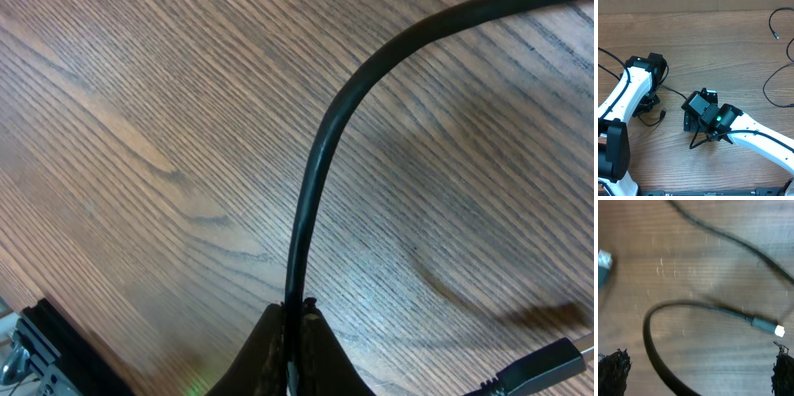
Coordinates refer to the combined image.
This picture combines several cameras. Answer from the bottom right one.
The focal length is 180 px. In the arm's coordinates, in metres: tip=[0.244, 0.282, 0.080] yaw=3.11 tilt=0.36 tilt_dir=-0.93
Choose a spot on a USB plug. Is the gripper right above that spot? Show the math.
USB plug: at (599, 268)
Where the gripper would land: (724, 319)
Offset right in the image ≈ -0.144 m
Offset up in the image ≈ 0.049 m
Image right, in the arm's axes = (cos(yaw), sin(yaw)) = (cos(3.11), sin(3.11)) = (-1.000, 0.032)
Image up, in the arm's axes = (-sin(yaw), cos(yaw)) = (-0.032, -1.000)
Move = offset right × image right + offset up × image up = -0.144 × (-1.000, 0.032) + 0.049 × (-0.032, -1.000) = (0.142, -0.054) m
Goal = tip + move = (0.244, 0.282) + (0.142, -0.054) = (0.386, 0.228) m
Distance to move = √(0.142² + (-0.054)²) = 0.152 m
Lined up (within 0.02 m)? 0.152 ≥ 0.02, so no
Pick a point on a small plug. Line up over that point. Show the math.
Small plug: at (765, 326)
Where the gripper would land: (724, 319)
Offset right in the image ≈ 0.041 m
Offset up in the image ≈ -0.005 m
Image right, in the arm's axes = (cos(yaw), sin(yaw)) = (cos(3.11), sin(3.11)) = (-1.000, 0.032)
Image up, in the arm's axes = (-sin(yaw), cos(yaw)) = (-0.032, -1.000)
Move = offset right × image right + offset up × image up = 0.041 × (-1.000, 0.032) + (-0.005) × (-0.032, -1.000) = (-0.041, 0.006) m
Goal = tip + move = (0.244, 0.282) + (-0.041, 0.006) = (0.203, 0.288) m
Distance to move = √((-0.041)² + 0.006²) = 0.041 m
Lined up before the move (within 0.02 m)? 0.041 ≥ 0.02, so no
